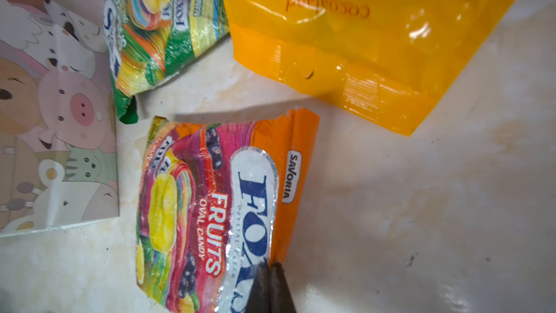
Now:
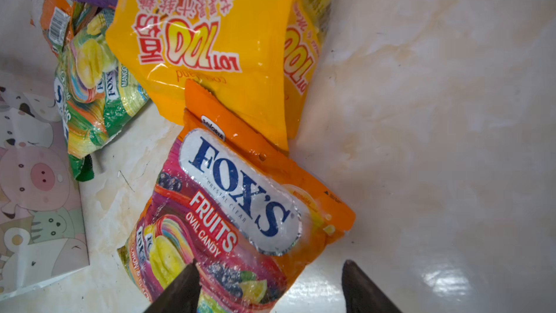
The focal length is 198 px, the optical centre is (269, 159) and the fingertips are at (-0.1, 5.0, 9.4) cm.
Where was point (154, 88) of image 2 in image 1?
[244, 19]
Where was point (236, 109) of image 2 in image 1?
[362, 61]
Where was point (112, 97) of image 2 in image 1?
[180, 27]
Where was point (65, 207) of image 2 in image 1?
[101, 148]
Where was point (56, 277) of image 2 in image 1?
[85, 222]
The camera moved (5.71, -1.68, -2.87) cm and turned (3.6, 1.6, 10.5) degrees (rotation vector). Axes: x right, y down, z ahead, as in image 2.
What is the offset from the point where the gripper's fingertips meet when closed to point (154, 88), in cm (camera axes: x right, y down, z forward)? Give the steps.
Same point in image 1: (244, 19)
Lens distortion: small
Corrected for the turn = (244, 19) rotated by (-3.6, -1.6, -10.5) degrees = (216, 43)
Parallax in x = 216 - 154 = 62 px
Pixels from centre = 216 - 269 = -53 px
Depth = (focal length * move right - pixels from centre * move ahead) / parallax = (198 * 5.71 - (-53) * (-2.87)) / 62 = (1130.58 - 152.11) / 62 = 978.47 / 62 = 15.8 cm
Right of the camera ~ -9.1 cm
Down from the camera ~ -5.3 cm
Offset = (right, down, depth) - fingertips = (-9.1, -5.3, 15.8) - (-0.1, 5.0, 9.4) = (-9.0, -10.3, 6.4) cm
Between the fingers? no
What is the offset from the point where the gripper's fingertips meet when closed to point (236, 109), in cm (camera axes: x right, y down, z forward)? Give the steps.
Same point in image 1: (362, 61)
Lens distortion: small
Corrected for the turn = (362, 61) rotated by (-3.6, -1.6, -10.5) degrees = (335, 63)
Parallax in x = 335 - 236 = 99 px
Pixels from centre = 335 - 269 = 66 px
Depth = (focal length * move right - pixels from centre * move ahead) / parallax = (198 * 5.71 - 66 * (-2.87)) / 99 = (1130.58 - (-189.42)) / 99 = 1320 / 99 = 13.3 cm
Right of the camera ~ -2.2 cm
Down from the camera ~ -3.1 cm
Offset = (right, down, depth) - fingertips = (-2.2, -3.1, 13.3) - (-0.1, 5.0, 9.4) = (-2.1, -8.1, 3.9) cm
Between the fingers? no
